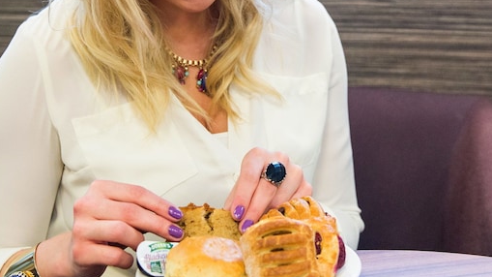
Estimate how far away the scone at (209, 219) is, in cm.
92.7
